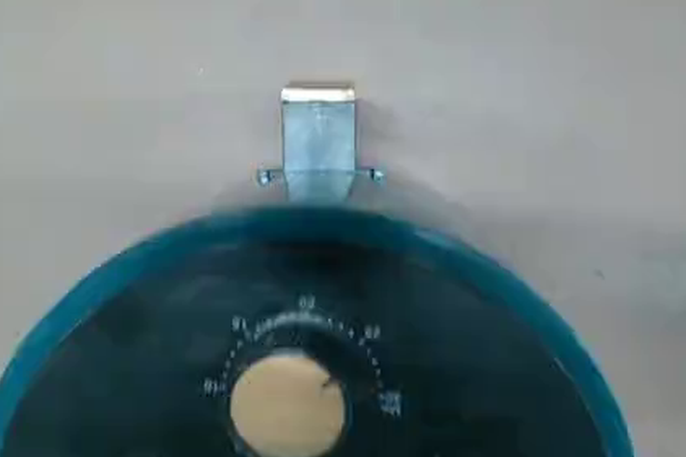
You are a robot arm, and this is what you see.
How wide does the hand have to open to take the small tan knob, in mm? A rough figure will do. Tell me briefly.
Width-wise, the small tan knob comes in at 30 millimetres.
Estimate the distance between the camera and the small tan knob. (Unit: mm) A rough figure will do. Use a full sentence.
The image puts the small tan knob at a depth of 163 millimetres.
